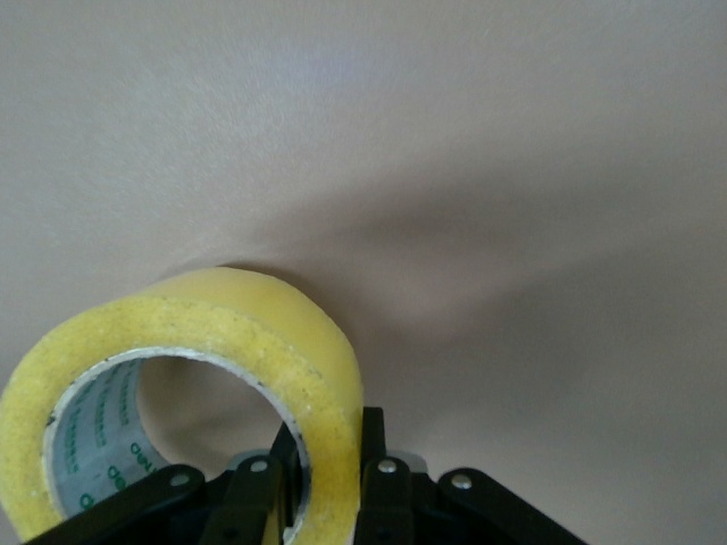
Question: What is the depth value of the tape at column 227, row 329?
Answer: around 118 millimetres

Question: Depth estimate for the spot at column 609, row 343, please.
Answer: around 190 millimetres

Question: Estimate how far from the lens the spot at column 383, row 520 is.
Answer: around 90 millimetres

